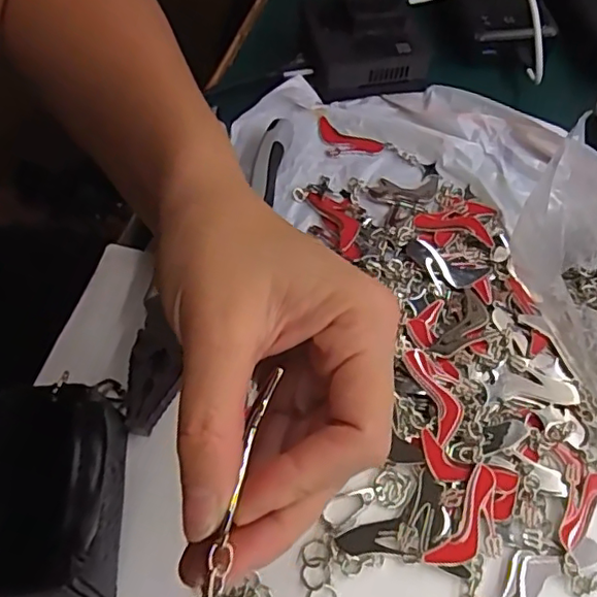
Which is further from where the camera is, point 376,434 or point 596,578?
point 596,578

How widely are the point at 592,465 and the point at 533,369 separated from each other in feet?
0.167

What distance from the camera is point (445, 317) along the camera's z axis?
12.09 inches

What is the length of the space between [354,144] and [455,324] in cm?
14.0

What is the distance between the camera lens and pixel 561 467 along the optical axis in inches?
10.58

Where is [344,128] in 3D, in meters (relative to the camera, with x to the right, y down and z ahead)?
(0.031, -0.111, 0.381)

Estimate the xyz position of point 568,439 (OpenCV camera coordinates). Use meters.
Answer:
(0.129, 0.067, 0.277)

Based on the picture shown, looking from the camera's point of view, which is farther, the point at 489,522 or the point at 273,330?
the point at 489,522

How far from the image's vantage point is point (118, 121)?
10.93 inches

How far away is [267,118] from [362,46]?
76 millimetres

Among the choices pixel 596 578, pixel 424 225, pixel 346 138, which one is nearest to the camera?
pixel 596 578

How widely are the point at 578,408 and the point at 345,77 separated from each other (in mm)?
242

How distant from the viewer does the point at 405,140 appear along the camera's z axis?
0.369 m

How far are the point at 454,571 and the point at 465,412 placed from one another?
0.223ft

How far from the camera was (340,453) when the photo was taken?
0.169 meters

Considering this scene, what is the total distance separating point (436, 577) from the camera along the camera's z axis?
25.3cm

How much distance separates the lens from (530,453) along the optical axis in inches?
10.72

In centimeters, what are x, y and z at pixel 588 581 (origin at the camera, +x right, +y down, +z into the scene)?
(12.3, 12.0, 24.9)

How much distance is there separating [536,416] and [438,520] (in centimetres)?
7.0

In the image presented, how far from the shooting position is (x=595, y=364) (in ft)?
0.960

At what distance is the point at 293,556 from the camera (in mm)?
258

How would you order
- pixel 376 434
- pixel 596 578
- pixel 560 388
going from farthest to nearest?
pixel 560 388 → pixel 596 578 → pixel 376 434

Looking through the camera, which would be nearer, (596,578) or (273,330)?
(273,330)
